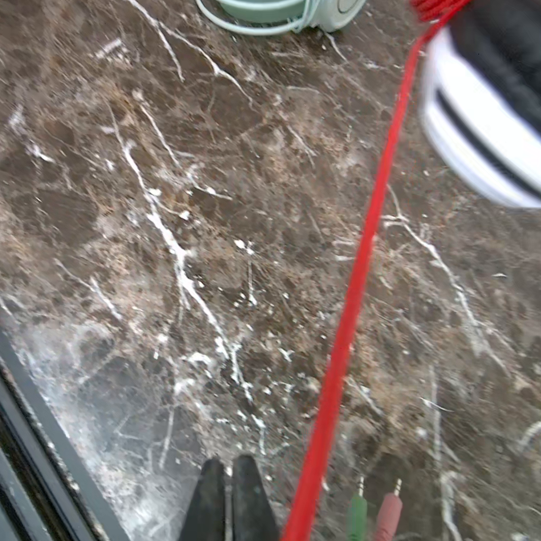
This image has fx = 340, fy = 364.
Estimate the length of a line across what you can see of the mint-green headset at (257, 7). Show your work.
True size ≈ 21.1 cm
Edges: (199, 7), (361, 7)
Size in pixels = 361 - 199 = 162 px
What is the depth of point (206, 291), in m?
0.329
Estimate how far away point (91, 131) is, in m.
0.365
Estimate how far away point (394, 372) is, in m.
0.331
